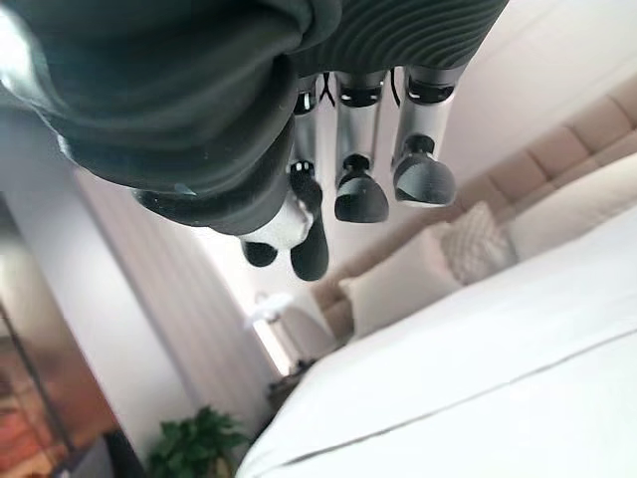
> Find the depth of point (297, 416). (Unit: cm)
about 104.5 centimeters
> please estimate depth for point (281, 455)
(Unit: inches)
about 34.4 inches
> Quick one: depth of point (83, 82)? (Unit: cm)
about 4.5 centimeters
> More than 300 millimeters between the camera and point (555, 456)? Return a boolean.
true
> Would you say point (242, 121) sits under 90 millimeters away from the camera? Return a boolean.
true
